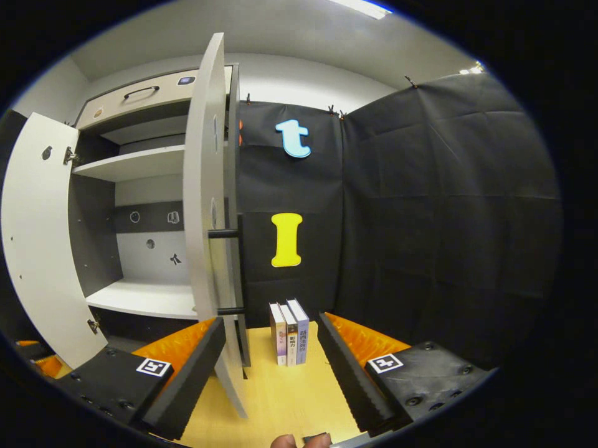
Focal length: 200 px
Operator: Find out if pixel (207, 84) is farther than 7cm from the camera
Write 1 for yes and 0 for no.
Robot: 1
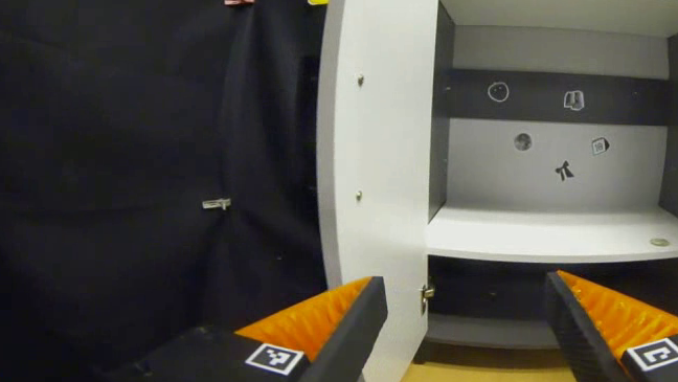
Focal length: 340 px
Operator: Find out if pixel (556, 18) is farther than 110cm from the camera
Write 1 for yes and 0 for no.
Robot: 0
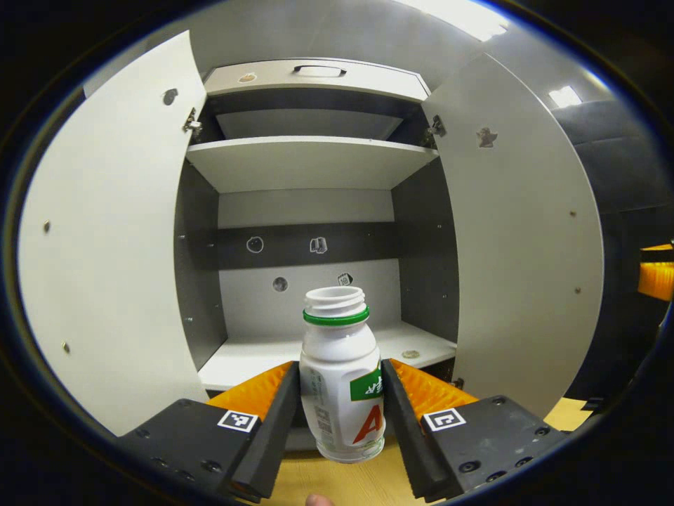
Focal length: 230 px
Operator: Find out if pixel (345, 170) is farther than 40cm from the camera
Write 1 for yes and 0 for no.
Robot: 1
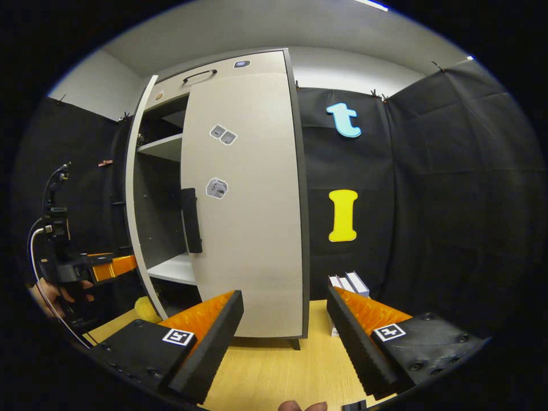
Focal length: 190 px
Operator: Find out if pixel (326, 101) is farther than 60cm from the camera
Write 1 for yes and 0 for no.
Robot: 1
